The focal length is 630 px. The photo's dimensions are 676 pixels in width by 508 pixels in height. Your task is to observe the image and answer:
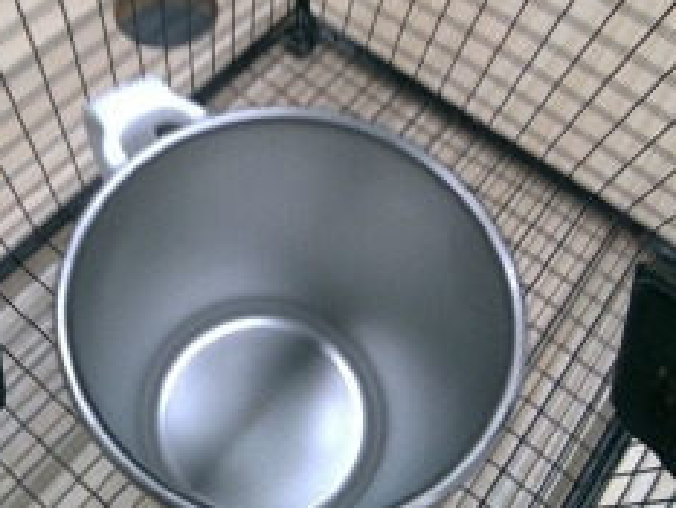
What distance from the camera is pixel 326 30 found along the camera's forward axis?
0.292 metres

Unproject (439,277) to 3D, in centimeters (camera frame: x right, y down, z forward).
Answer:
(2.1, 0.5, 14.1)

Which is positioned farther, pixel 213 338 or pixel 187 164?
pixel 213 338

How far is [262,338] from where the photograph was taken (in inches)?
6.42

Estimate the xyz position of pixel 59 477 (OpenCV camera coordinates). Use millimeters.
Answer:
(-91, 73, 195)

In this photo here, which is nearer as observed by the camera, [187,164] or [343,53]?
[187,164]

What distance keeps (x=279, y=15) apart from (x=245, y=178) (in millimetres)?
182

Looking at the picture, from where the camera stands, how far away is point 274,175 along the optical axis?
0.147 meters

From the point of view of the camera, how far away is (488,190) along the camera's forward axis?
273 mm

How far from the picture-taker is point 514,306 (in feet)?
0.398

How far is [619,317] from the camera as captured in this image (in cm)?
25.5

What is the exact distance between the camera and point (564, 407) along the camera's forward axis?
23.6 centimetres

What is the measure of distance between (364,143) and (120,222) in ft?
0.181

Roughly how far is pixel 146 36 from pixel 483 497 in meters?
0.239

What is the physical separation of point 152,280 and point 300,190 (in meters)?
0.041

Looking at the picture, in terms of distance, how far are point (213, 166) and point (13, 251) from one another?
12.2 cm

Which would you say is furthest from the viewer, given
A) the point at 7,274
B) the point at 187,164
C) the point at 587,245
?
the point at 587,245

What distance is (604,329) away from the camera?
0.252m

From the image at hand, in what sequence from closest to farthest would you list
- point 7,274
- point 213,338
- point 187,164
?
point 187,164
point 213,338
point 7,274

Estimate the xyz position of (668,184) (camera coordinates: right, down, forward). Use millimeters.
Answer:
(141, -30, 293)

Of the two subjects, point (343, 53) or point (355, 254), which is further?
point (343, 53)

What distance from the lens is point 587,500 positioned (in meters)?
0.214

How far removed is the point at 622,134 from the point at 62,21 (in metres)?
0.262
